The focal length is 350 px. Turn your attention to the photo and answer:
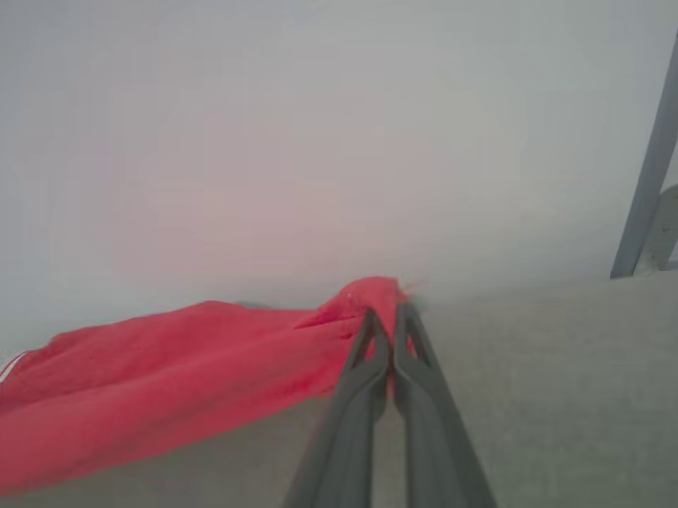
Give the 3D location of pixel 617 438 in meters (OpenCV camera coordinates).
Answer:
(0.153, 0.103, 0.171)

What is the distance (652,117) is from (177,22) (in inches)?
16.45

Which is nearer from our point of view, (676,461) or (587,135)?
(676,461)

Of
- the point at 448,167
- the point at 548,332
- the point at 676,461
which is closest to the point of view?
the point at 676,461

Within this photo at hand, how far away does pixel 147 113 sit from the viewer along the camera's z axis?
31.9cm

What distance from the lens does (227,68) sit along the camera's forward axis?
28.9 centimetres

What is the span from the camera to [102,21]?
0.269 metres

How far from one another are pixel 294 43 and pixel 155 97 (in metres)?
0.129

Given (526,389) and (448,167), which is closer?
(526,389)

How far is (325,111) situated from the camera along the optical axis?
31.0 centimetres

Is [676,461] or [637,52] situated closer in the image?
[676,461]

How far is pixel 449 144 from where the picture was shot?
1.054 feet

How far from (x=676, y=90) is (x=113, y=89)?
1.616 ft

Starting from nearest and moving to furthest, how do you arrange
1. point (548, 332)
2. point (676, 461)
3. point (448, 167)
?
point (676, 461) → point (548, 332) → point (448, 167)

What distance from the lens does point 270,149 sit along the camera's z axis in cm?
33.8

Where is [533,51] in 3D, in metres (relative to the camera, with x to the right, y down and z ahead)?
(0.158, -0.166, 0.261)

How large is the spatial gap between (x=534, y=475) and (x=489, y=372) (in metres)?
0.065

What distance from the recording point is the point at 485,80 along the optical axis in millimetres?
279

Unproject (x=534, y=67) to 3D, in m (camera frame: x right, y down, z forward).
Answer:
(0.163, -0.157, 0.269)

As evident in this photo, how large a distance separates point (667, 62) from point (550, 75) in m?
0.105

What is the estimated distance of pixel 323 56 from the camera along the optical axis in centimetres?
27.8

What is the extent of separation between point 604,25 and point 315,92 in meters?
0.240

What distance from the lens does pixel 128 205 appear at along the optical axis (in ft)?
1.254
